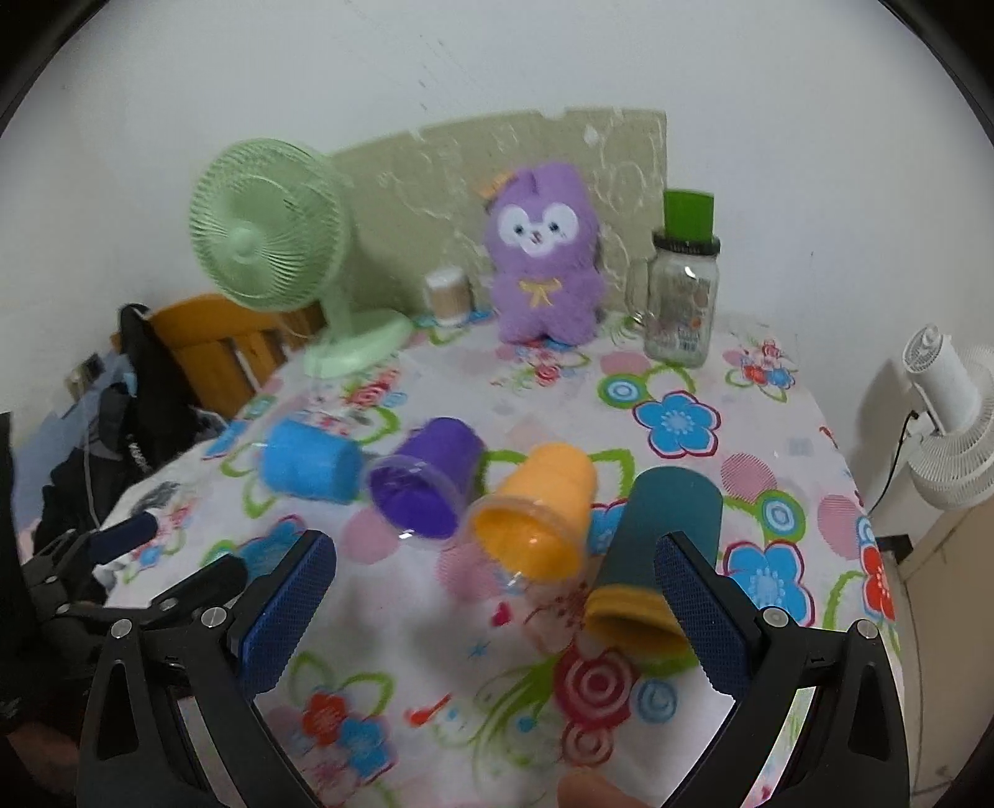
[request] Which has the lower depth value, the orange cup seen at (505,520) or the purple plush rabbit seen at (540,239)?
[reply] orange cup
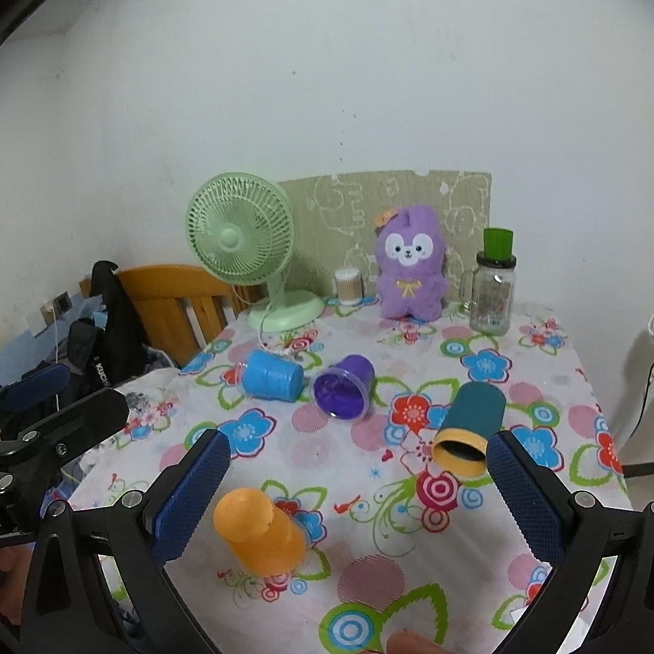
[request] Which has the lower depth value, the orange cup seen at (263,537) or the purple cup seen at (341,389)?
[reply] orange cup
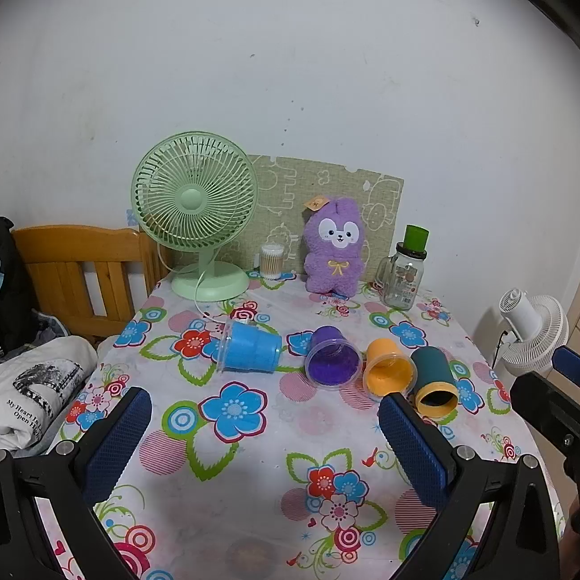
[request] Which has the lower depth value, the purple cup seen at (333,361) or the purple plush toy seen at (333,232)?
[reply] purple cup
